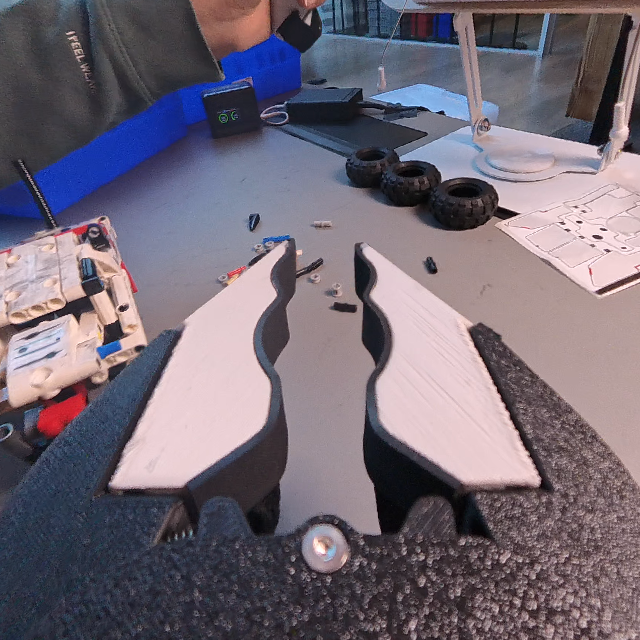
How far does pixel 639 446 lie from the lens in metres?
0.188

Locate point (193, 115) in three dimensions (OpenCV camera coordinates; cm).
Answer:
(-20.4, -33.9, 64.1)

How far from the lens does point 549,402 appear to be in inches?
3.04

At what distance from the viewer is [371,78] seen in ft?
11.165

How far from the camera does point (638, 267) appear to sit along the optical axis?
0.868 feet

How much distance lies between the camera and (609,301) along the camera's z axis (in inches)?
9.95

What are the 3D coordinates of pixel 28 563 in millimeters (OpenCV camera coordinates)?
(-38, 32, 58)

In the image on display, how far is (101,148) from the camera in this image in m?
0.479

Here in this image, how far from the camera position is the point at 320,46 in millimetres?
4687

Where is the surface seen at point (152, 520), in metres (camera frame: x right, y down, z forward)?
(-0.024, 0.028, 0.061)

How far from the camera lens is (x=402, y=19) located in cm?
440.4

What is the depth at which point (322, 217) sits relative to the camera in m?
0.376
